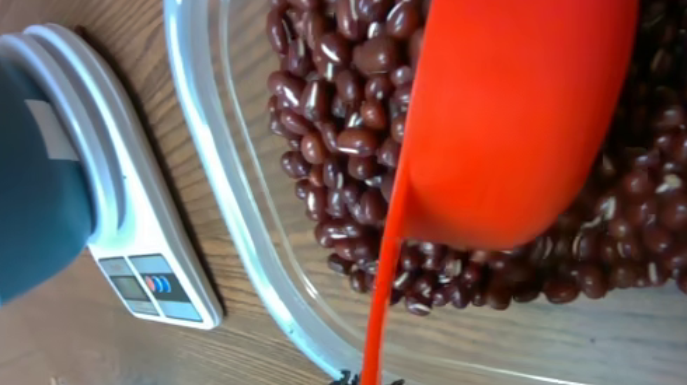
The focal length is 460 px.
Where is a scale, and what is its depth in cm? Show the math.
Position in the image: (140, 247)
Endpoints: (38, 25), (181, 325)
Size in the image = sqrt((181 - 38)**2 + (325 - 25)**2) = 332 px
Real size ~ 21.3 cm
Depth = focal length * real size / size in the image = 460 * 21.3 / 332 = 29.5 cm
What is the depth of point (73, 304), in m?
0.61
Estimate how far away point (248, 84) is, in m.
0.21
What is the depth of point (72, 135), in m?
0.26
